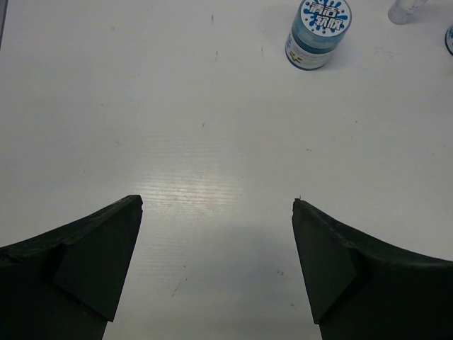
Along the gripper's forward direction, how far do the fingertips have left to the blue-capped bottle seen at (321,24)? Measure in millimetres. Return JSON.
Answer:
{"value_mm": 254}
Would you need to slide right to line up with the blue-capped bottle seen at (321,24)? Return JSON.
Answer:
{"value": true}
